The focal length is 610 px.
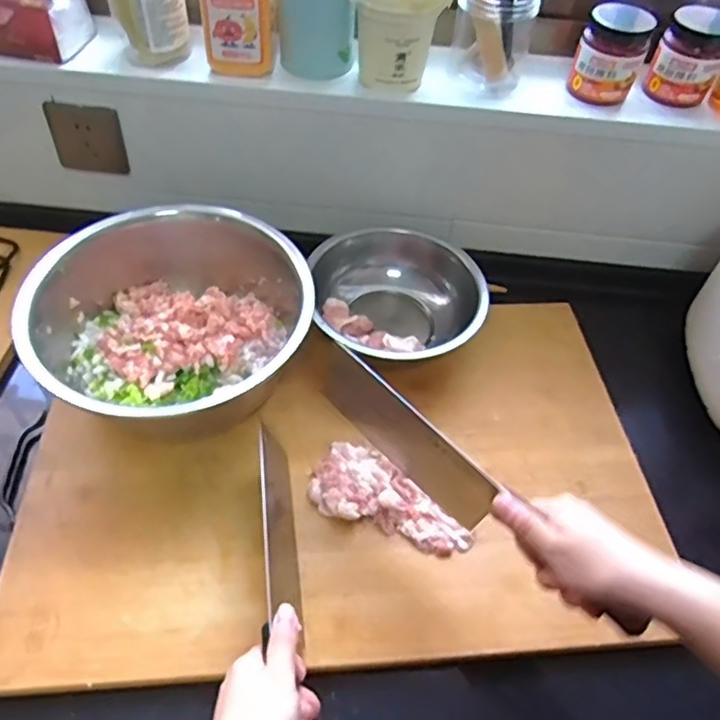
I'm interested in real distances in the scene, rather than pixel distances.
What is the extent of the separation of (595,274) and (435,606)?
47.8cm

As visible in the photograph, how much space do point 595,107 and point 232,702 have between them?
0.640 m

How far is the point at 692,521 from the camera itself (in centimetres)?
78.1

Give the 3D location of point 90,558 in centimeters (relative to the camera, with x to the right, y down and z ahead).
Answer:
(-23.5, 17.2, 53.7)

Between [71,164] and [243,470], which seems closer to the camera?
[243,470]

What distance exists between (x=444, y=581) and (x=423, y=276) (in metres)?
0.341

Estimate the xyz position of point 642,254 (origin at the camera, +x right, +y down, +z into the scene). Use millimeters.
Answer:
(359, -136, 774)

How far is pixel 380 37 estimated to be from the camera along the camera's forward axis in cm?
60.0

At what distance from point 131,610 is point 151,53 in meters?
0.558

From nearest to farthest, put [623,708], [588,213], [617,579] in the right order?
1. [617,579]
2. [623,708]
3. [588,213]

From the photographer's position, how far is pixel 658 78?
644 millimetres

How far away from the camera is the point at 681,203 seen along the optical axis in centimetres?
71.6

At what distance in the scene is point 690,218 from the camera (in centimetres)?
72.7

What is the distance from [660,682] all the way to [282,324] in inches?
18.38

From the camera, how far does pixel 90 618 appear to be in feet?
1.663

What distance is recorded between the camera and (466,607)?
1.772 feet

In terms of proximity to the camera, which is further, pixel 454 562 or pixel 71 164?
pixel 71 164

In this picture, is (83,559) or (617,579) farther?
(83,559)

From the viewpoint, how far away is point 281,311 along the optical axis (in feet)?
2.233

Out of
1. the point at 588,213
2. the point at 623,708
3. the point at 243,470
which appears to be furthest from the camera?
the point at 588,213

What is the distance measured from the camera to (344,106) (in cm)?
65.3

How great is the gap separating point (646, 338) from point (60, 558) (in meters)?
0.711

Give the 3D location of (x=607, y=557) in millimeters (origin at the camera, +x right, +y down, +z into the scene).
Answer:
(158, 125, 401)
